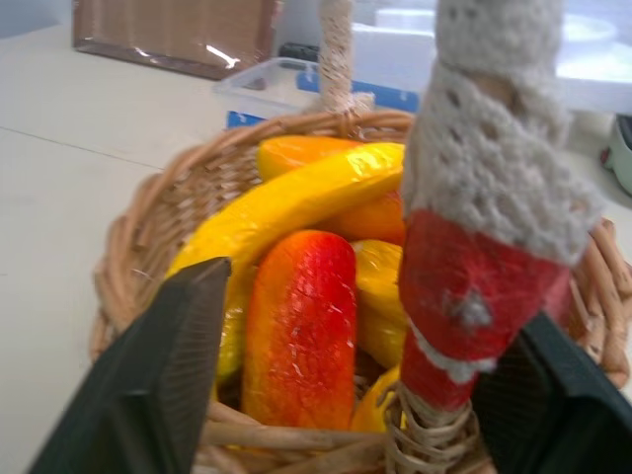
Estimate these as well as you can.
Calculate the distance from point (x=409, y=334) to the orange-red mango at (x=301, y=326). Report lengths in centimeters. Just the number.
8.9
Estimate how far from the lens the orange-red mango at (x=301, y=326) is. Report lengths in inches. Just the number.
5.9
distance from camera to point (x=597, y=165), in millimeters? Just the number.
430
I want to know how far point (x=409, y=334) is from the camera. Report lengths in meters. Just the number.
0.066
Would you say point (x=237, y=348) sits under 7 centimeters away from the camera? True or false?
false
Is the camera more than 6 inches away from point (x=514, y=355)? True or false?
false
